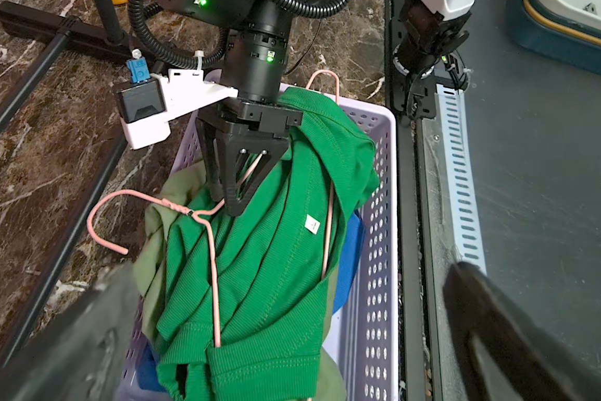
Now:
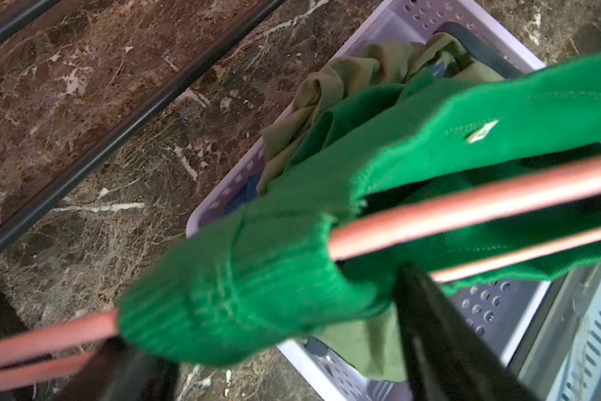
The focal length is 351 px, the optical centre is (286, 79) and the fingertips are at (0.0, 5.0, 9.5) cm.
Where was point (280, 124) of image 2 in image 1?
[143, 256]
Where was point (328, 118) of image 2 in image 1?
[178, 230]
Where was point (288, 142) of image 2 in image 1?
[156, 268]
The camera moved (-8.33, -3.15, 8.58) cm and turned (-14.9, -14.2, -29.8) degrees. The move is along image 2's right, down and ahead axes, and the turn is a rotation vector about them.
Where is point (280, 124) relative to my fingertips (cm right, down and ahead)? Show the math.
Match in image 1: (143, 256)
Lens distortion: small
Corrected for the turn = (143, 256) rotated by (14.9, 14.2, 29.8) degrees = (203, 88)
Parallax in x = 203 − 280 = -77 px
Pixels from centre = 203 − 286 = -83 px
Depth = (focal length × move right − pixels from centre × move ahead) / parallax = (351 × (-8.33) − (-83) × 8.58) / (-77) = (-2923.83 − (-712.14)) / (-77) = -2211.69 / (-77) = 28.7 cm
Right of the camera ≈ -0.5 cm
Down from the camera ≈ 3.4 cm
Offset = (right, down, depth) − fingertips = (-0.5, 3.4, 28.7) − (0.0, 5.0, 9.5) = (-0.5, -1.6, 19.2) cm
Would closing now pinch that exact spot? no
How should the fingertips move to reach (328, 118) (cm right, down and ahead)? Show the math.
Match in image 1: (178, 230)
Lens distortion: small
Corrected for the turn = (178, 230) rotated by (14.9, 14.2, 29.8) degrees = (237, 85)
Parallax in x = 237 − 328 = -91 px
Pixels from centre = 237 − 286 = -49 px
Depth = (focal length × move right − pixels from centre × move ahead) / parallax = (351 × (-8.33) − (-49) × 8.58) / (-91) = (-2923.83 − (-420.42)) / (-91) = -2503.41 / (-91) = 27.5 cm
Right of the camera ≈ 3.3 cm
Down from the camera ≈ 2.8 cm
Offset = (right, down, depth) − fingertips = (3.3, 2.8, 27.5) − (0.0, 5.0, 9.5) = (3.3, -2.2, 18.0) cm
Would closing now pinch that exact spot? no
